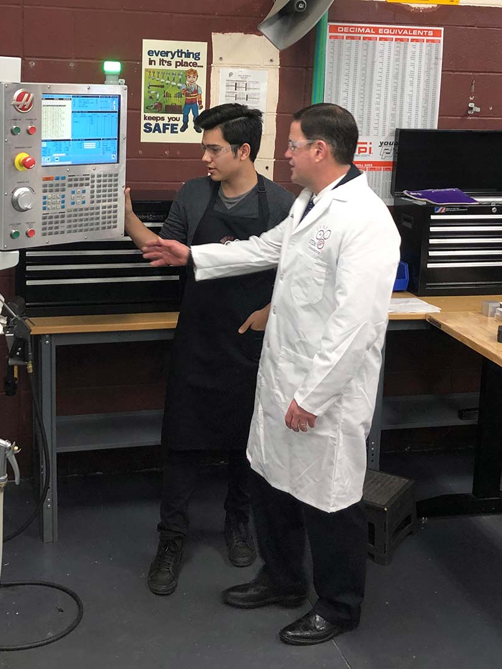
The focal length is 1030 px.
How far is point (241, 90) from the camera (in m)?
3.87
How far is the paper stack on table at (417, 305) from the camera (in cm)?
369.7
